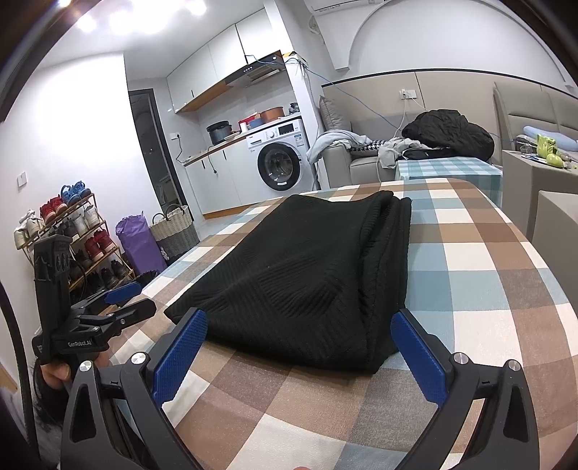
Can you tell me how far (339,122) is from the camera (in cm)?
193.0

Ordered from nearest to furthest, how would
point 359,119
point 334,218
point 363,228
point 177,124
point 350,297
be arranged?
point 350,297, point 363,228, point 334,218, point 359,119, point 177,124

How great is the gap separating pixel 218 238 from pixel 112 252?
1295 millimetres

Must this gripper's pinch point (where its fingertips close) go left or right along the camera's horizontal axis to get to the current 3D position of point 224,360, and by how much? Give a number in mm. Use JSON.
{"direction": "left", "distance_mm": 71}

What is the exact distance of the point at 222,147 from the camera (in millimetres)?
2455

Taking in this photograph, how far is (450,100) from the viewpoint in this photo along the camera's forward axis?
1.623 meters

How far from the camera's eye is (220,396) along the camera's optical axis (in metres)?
0.146

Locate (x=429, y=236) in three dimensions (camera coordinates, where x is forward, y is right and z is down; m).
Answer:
(0.278, 0.191, -0.019)

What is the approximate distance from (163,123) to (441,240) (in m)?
3.663

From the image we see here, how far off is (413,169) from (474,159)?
58.7 cm

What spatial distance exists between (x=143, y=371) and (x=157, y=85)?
3.978 m

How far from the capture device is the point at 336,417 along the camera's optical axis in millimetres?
114

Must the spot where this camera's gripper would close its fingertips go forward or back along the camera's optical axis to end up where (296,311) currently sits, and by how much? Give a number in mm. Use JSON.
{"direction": "forward", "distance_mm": 61}

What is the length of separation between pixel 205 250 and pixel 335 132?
5.624ft

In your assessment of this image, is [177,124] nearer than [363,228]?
No

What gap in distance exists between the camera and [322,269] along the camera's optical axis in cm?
23.7

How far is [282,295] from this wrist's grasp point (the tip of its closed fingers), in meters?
0.089

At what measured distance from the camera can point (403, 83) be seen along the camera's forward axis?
5.771ft

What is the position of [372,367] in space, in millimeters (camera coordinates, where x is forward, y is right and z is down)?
(130, 52, 81)

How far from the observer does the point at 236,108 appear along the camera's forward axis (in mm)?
2714

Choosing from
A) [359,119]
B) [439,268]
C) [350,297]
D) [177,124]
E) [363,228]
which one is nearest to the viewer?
[350,297]

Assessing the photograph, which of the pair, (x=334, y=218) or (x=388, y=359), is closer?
(x=388, y=359)

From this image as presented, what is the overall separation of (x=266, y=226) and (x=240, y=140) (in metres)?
2.332

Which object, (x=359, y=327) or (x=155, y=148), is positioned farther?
(x=155, y=148)

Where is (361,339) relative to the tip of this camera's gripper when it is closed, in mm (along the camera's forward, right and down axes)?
(7, 42, 24)

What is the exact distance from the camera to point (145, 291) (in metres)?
0.377

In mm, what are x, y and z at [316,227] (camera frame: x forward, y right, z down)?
(363, 31, -37)
